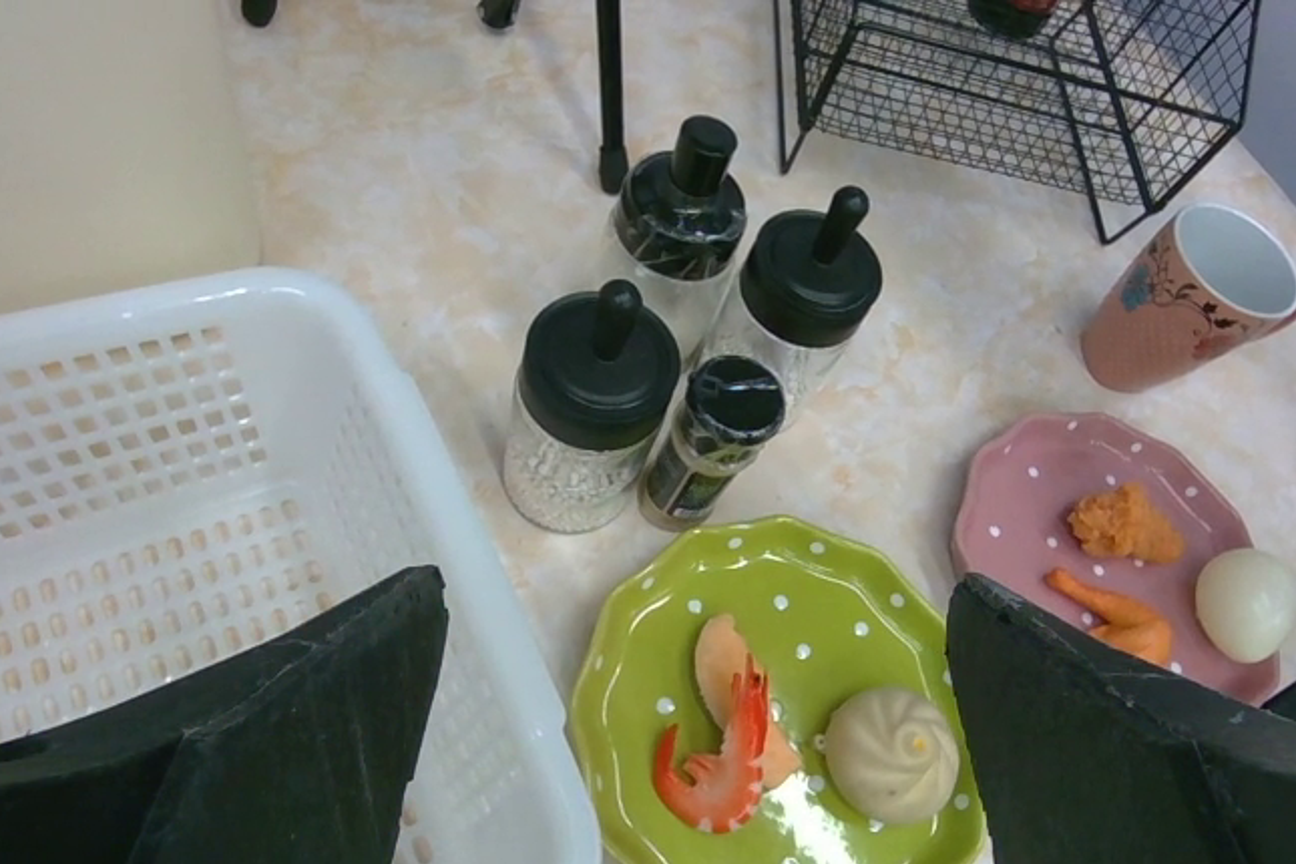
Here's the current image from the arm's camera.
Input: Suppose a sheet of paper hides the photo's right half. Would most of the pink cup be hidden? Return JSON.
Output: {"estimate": "yes"}
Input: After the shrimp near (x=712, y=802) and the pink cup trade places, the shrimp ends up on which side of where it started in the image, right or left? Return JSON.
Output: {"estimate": "right"}
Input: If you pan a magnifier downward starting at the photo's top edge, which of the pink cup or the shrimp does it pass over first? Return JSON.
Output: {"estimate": "the pink cup"}
